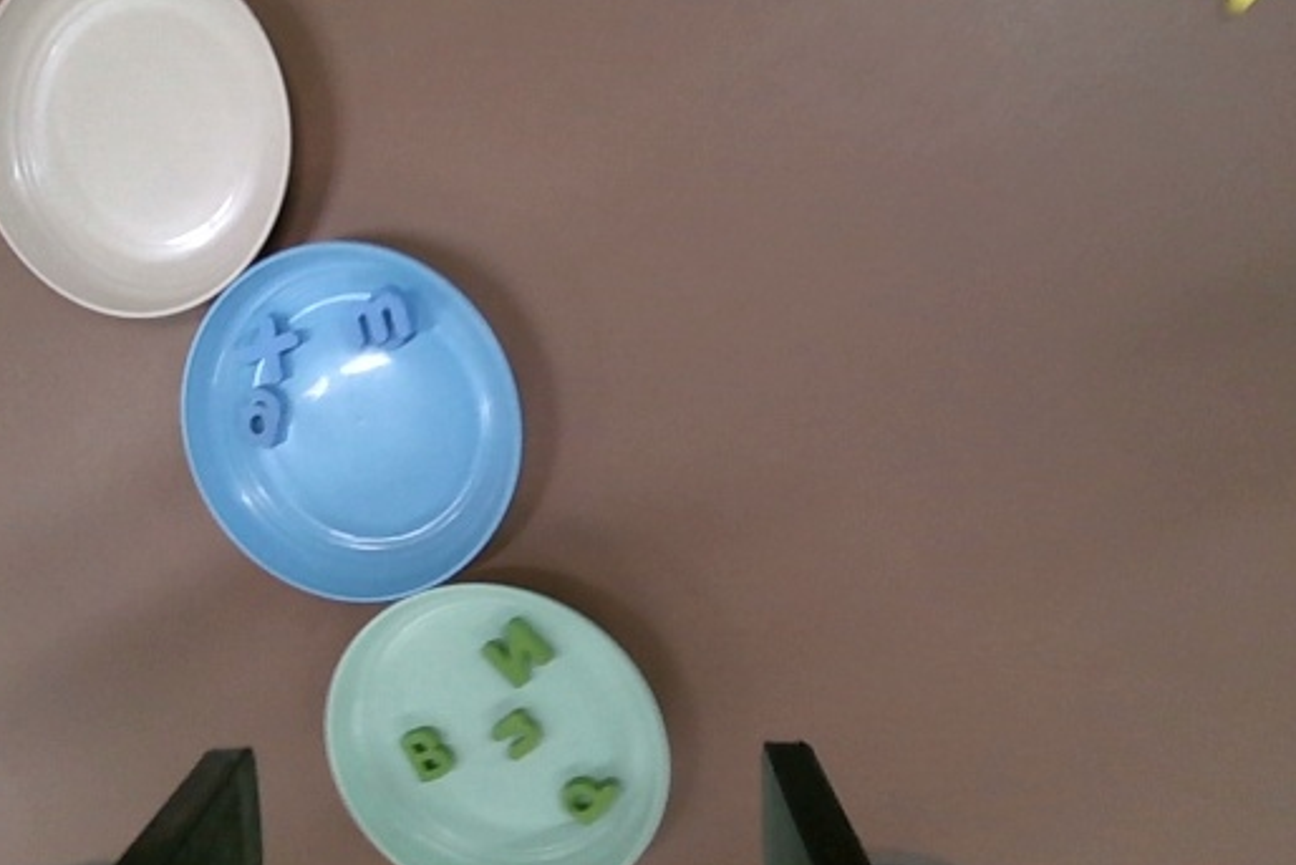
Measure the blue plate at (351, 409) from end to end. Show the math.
Physical size ≈ 19.4 cm
Edge pixels: (351, 243), (351, 598)
Size in pixels = 598 - 243 = 355 px
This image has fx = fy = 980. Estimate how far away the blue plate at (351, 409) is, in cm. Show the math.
Depth = focal length · physical size / size in pixels = 980 · 19.4 / 355 = 53.6 cm
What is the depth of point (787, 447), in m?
0.495
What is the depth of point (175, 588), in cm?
59.2
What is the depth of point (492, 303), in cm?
51.3
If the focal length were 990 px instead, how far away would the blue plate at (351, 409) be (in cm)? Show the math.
Depth = focal length · physical size / size in pixels = 990 · 19.4 / 355 = 54.1 cm
